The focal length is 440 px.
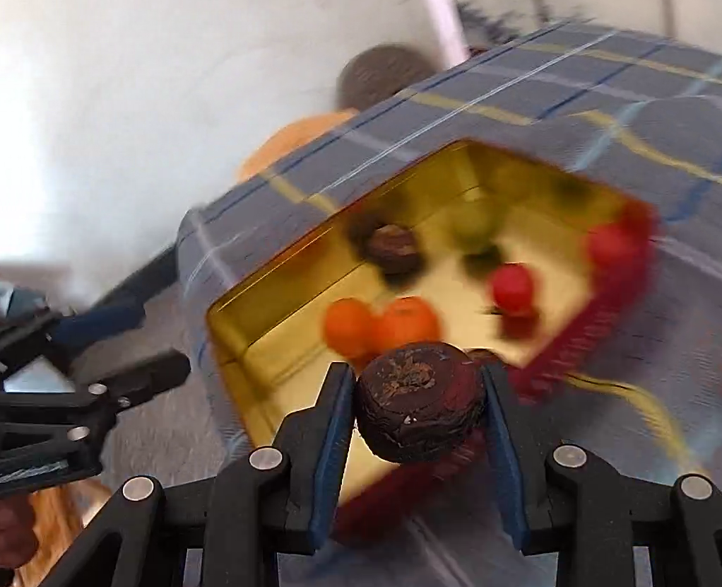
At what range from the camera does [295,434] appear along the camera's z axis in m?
0.089

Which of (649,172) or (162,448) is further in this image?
(162,448)

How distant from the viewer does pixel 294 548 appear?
0.066 m

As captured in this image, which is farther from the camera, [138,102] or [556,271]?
[138,102]

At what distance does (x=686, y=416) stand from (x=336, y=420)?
0.537 feet

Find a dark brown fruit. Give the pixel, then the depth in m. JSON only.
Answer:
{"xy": [421, 400], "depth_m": 0.104}

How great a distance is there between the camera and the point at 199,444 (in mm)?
1128

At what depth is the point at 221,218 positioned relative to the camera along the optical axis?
1.601 ft

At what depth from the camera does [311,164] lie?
494 mm

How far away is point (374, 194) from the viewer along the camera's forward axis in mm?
305

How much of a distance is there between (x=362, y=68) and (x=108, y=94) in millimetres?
989

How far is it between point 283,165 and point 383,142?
5.31 inches

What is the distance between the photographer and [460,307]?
267 millimetres

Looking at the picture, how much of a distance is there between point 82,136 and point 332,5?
3.564 feet

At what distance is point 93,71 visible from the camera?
47.67 inches

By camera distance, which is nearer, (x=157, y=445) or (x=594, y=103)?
(x=594, y=103)

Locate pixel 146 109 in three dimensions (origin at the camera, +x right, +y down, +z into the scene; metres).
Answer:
(-0.820, -0.659, 1.377)

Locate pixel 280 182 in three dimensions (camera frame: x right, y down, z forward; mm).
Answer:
(-97, -129, 496)
